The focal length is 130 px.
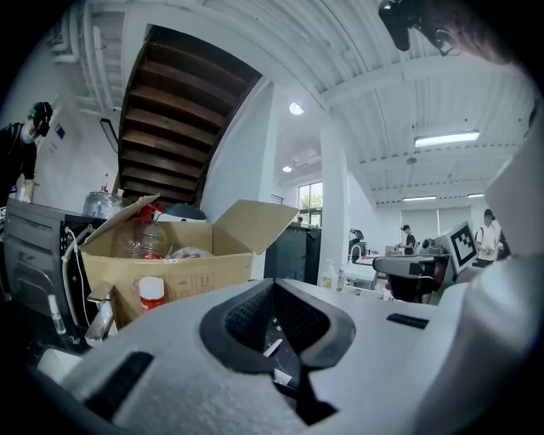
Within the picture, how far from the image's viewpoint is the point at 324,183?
4.571 feet

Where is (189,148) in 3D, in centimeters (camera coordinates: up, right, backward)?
(91.1, -110.2, -142.7)

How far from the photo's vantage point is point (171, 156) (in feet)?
4.64

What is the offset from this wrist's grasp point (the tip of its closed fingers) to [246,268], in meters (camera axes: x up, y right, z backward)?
(-0.120, -0.092, -0.294)

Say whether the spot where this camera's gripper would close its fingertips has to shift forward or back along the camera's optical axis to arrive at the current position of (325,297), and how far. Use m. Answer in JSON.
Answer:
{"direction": "back", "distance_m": 0.043}

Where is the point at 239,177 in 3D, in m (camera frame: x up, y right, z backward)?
(0.325, -0.281, -1.048)

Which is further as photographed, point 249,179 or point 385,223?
point 385,223

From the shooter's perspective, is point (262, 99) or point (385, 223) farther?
point (385, 223)

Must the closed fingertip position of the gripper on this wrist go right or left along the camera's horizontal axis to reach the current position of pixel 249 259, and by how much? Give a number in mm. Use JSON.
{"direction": "left", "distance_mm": 84}

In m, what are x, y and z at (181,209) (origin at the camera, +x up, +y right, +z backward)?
(0.062, -0.850, -1.054)

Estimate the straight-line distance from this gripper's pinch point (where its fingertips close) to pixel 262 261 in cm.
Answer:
69.1

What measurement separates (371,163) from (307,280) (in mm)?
2785

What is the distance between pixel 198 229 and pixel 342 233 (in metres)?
1.24

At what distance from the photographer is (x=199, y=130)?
1.29 meters

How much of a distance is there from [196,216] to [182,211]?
14.7 centimetres

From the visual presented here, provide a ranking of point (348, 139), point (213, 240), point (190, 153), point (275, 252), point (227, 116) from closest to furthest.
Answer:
1. point (213, 240)
2. point (275, 252)
3. point (227, 116)
4. point (190, 153)
5. point (348, 139)

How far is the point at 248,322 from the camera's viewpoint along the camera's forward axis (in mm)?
67

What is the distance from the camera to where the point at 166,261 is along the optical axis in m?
0.26

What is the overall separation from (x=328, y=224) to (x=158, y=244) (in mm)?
1380

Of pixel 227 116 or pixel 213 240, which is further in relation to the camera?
pixel 227 116

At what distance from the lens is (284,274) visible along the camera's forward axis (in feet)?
3.25

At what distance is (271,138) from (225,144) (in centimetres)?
116.4

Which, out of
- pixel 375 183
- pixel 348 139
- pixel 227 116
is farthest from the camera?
pixel 375 183

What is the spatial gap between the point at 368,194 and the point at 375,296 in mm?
3897

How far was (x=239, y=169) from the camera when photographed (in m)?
1.08

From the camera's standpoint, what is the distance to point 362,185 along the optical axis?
301.5 centimetres

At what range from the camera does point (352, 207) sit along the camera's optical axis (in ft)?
16.60
